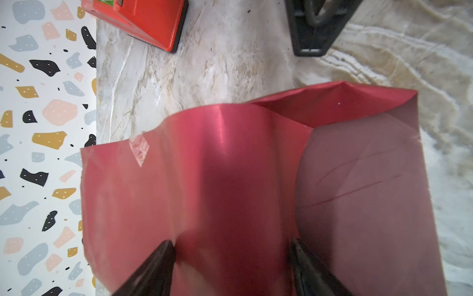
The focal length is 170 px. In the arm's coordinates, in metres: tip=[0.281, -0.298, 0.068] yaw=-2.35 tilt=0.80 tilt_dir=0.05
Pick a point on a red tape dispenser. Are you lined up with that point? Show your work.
Red tape dispenser: pixel (151, 20)
Going straight down, the gripper lands at: (272, 223)
Offset right in the image ≈ -0.118 m
Offset up in the image ≈ 0.195 m
Image right, in the arm's axes = (cos(yaw), sin(yaw)) = (cos(-2.35), sin(-2.35)) = (-0.703, -0.711)
Image up, in the arm's axes = (-sin(yaw), cos(yaw)) = (0.711, -0.703)
Move = offset right * image right + offset up * image up = -0.118 * (-0.703, -0.711) + 0.195 * (0.711, -0.703) = (0.222, -0.053) m
Target = tip + move = (0.281, -0.298) + (0.222, -0.053) = (0.503, -0.351) m
Length of the move = sqrt(0.222^2 + (-0.053)^2) = 0.228 m
Lined up (within 0.02 m)? 0.228 >= 0.02, so no
